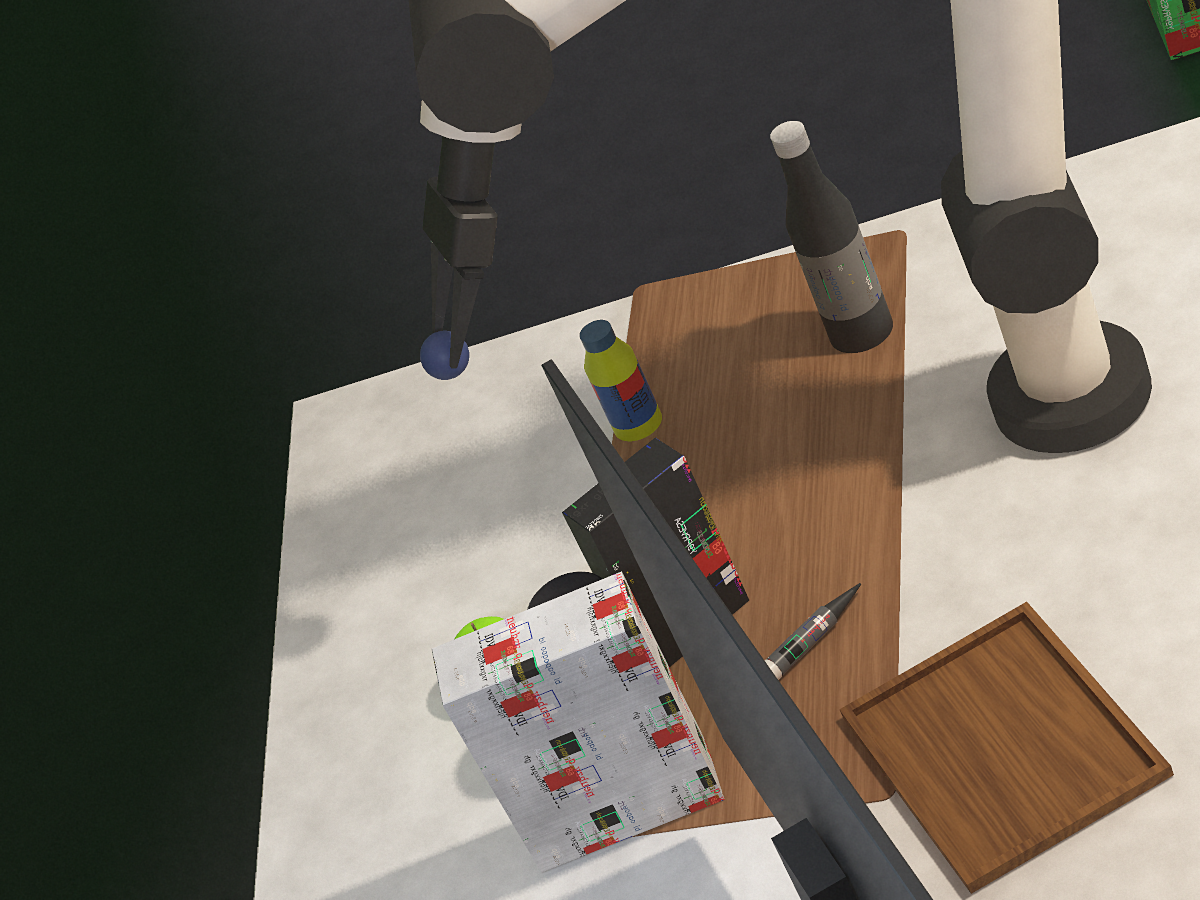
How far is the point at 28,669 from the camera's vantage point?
140.48 inches

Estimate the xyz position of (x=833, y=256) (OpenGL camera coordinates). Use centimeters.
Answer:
(20.4, 16.9, -217.3)

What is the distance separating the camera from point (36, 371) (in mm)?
4137

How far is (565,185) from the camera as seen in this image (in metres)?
3.99

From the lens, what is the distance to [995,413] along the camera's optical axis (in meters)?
2.09

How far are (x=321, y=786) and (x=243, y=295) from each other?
2101 mm

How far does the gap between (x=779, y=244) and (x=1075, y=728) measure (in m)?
1.91

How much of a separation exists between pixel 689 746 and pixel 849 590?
22.4cm

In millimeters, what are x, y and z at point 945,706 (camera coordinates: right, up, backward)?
(264, -196, -1902)

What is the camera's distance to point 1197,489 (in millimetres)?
1981

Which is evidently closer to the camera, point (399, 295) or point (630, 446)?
point (630, 446)

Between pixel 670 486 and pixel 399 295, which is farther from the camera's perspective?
pixel 399 295

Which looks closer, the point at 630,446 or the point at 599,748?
the point at 599,748

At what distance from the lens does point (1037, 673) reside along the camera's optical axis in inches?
74.56

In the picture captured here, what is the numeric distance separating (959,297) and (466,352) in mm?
509

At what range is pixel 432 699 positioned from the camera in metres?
2.11

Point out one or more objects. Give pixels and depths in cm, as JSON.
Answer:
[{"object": "bottle", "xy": [619, 383], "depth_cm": 222.1}]

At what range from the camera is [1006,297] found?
1958mm
